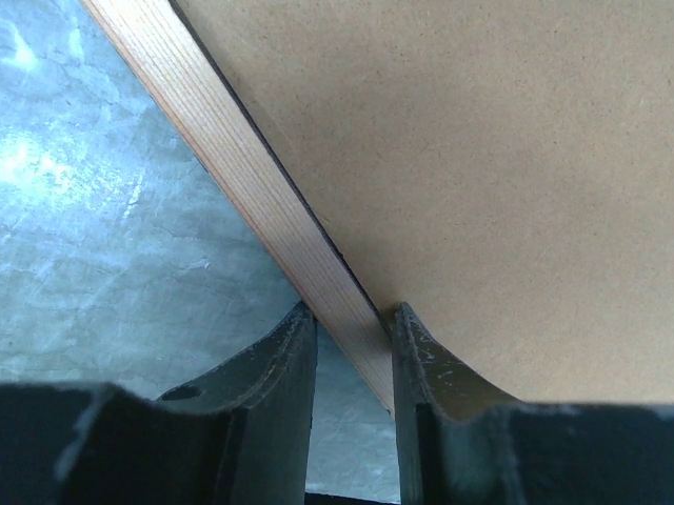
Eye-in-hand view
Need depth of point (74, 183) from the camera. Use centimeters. 12.7cm
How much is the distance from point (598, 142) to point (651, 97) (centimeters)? 2.3cm
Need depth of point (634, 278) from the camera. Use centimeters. 17.3cm
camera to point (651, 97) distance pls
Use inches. 5.6in
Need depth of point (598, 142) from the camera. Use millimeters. 146mm
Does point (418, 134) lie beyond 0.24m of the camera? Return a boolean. false
